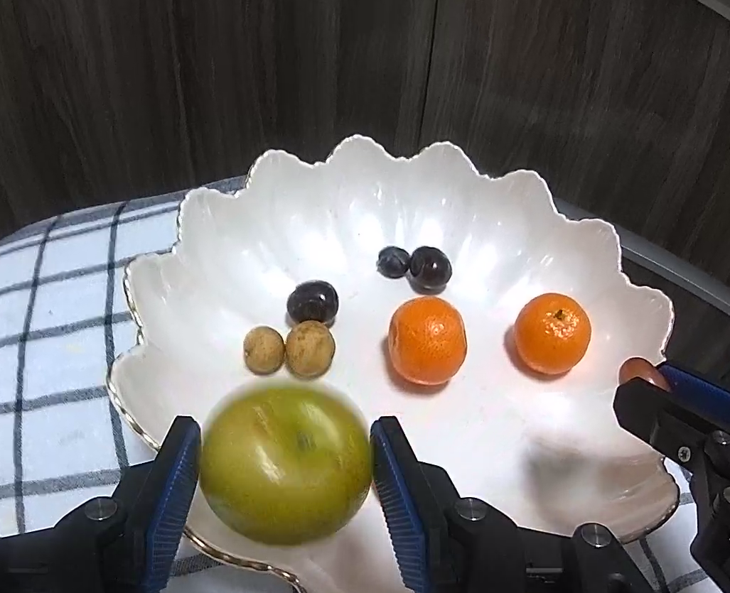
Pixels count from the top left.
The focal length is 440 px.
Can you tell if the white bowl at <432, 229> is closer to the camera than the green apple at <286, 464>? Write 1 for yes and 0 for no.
0
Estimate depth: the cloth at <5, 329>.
21.5 centimetres
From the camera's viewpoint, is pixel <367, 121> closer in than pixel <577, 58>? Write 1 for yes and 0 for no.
0
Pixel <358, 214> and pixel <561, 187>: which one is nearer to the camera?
pixel <358, 214>
